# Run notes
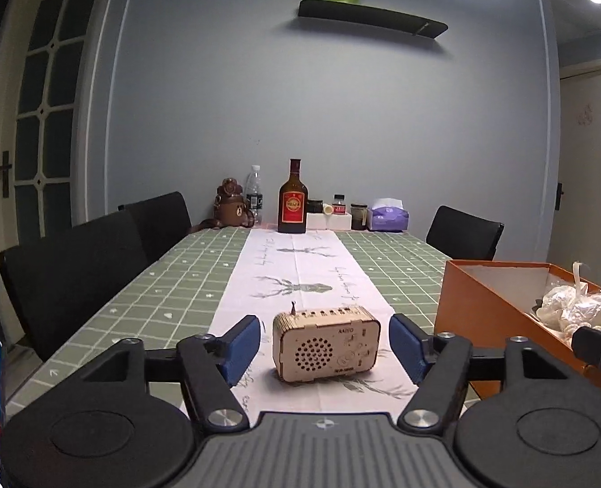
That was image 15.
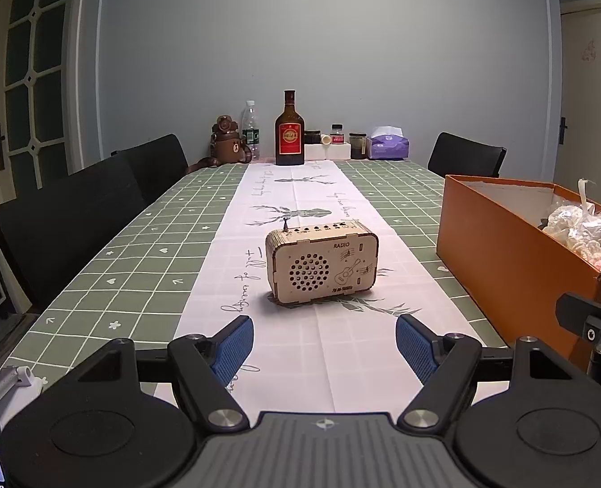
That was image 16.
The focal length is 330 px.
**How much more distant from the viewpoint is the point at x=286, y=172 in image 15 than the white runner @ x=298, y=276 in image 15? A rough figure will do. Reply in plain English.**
From the camera, the point at x=286, y=172 in image 15 is more distant than the white runner @ x=298, y=276 in image 15 by 0.55 m.

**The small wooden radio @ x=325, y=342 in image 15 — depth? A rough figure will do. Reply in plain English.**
The distance between the lens and the small wooden radio @ x=325, y=342 in image 15 is 0.35 m.

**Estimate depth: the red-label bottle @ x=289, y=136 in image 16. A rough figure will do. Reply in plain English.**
The red-label bottle @ x=289, y=136 in image 16 is at a depth of 1.06 m.

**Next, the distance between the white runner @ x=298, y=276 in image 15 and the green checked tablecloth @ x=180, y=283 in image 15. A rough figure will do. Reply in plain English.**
The straight-line distance between the white runner @ x=298, y=276 in image 15 and the green checked tablecloth @ x=180, y=283 in image 15 is 0.25 m.

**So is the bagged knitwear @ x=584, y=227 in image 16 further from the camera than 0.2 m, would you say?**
Yes.

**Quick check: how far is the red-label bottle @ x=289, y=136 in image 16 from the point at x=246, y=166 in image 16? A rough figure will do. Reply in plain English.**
Measured in 3D, the distance from the red-label bottle @ x=289, y=136 in image 16 to the point at x=246, y=166 in image 16 is 0.17 m.

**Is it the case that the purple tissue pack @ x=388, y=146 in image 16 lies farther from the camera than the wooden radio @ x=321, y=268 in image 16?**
Yes.

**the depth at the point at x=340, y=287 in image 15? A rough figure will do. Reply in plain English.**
The point at x=340, y=287 in image 15 is at a depth of 0.66 m.

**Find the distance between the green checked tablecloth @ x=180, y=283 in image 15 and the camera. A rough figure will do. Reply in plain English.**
The depth of the green checked tablecloth @ x=180, y=283 in image 15 is 0.62 m.

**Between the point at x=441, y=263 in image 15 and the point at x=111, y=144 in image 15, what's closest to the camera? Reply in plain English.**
Of the point at x=441, y=263 in image 15 and the point at x=111, y=144 in image 15, the one in front from the camera's view is the point at x=441, y=263 in image 15.

